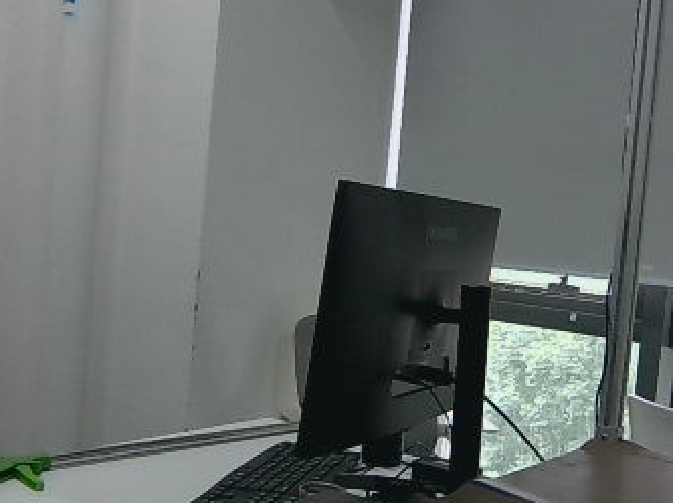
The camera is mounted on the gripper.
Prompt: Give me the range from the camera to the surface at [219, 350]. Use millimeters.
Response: ~2516 mm

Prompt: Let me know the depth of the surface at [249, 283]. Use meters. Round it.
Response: ~2.59 m

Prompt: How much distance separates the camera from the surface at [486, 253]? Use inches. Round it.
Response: ~56 in

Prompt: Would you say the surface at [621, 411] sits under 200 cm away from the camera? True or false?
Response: true

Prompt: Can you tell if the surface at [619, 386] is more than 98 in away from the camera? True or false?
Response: false

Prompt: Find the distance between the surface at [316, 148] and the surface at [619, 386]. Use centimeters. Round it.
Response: ~155 cm

